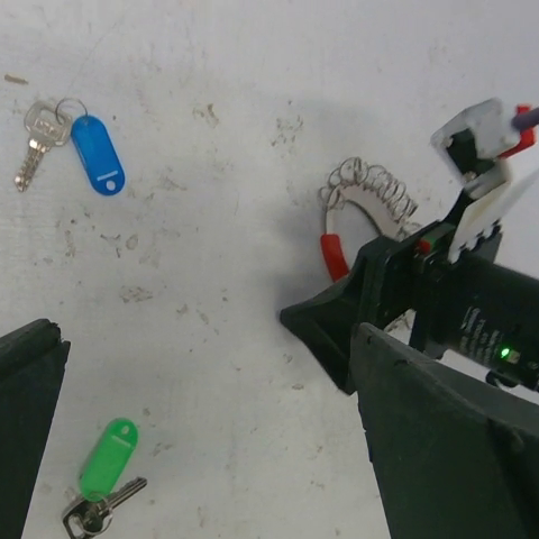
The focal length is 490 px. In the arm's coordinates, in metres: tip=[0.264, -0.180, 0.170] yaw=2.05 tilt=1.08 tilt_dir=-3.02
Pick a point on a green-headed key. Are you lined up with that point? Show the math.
Green-headed key: pixel (110, 458)
Going straight down, the gripper lands at: (66, 323)
Offset right in the image ~ 0.027 m
Offset up in the image ~ -0.080 m
Image right, in the arm's axes = (cos(yaw), sin(yaw)) = (cos(2.05), sin(2.05)) = (-0.461, 0.887)
Image up, in the arm's axes = (-sin(yaw), cos(yaw)) = (-0.887, -0.461)
Move = offset right * image right + offset up * image up = 0.027 * (-0.461, 0.887) + (-0.080) * (-0.887, -0.461) = (0.059, 0.061) m
New position = tip + move = (0.264, -0.180) + (0.059, 0.061) = (0.323, -0.119) m
Length of the move = sqrt(0.059**2 + 0.061**2) = 0.085 m
Lined up (within 0.02 m)? 0.085 >= 0.02, so no
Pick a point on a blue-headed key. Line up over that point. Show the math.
Blue-headed key: pixel (98, 155)
Going straight down, the gripper lands at: (66, 323)
Offset right in the image ~ 0.012 m
Offset up in the image ~ 0.100 m
Image right, in the arm's axes = (cos(yaw), sin(yaw)) = (cos(2.05), sin(2.05)) = (-0.461, 0.887)
Image up, in the arm's axes = (-sin(yaw), cos(yaw)) = (-0.887, -0.461)
Move = offset right * image right + offset up * image up = 0.012 * (-0.461, 0.887) + 0.100 * (-0.887, -0.461) = (-0.094, -0.035) m
New position = tip + move = (0.264, -0.180) + (-0.094, -0.035) = (0.170, -0.215) m
Length of the move = sqrt((-0.094)**2 + (-0.035)**2) = 0.100 m
Lined up to begin with (within 0.02 m)? 0.100 >= 0.02, so no
